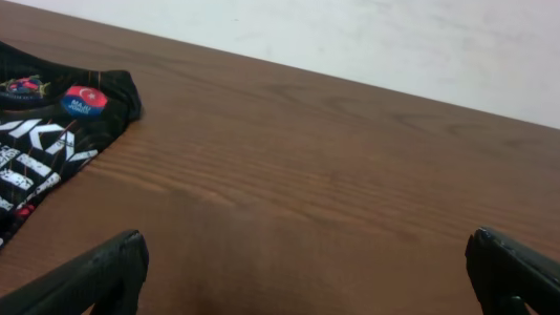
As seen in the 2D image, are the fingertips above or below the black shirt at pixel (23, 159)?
below
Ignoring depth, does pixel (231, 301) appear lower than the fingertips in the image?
yes
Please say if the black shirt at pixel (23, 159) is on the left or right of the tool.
left
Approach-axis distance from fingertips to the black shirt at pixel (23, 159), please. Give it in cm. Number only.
16.2
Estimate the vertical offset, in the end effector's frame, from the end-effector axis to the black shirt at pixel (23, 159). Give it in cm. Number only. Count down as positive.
7.1
